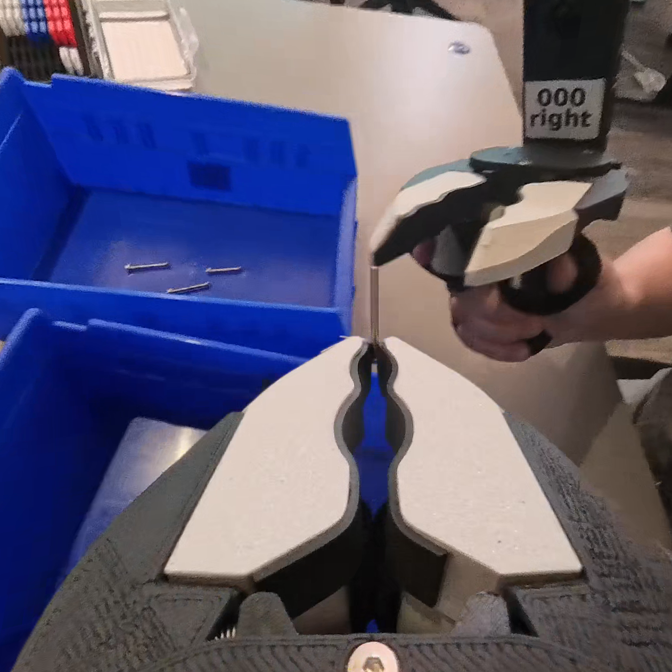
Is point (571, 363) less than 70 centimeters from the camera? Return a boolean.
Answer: true
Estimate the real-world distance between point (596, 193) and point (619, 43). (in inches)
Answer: approx 3.2 inches
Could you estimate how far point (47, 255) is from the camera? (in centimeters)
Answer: The depth is 42.6 centimeters.
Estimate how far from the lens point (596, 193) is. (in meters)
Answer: Around 0.177 meters.
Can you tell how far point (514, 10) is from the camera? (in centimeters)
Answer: Approximately 241.3 centimeters.
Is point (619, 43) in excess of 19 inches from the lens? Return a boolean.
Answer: false
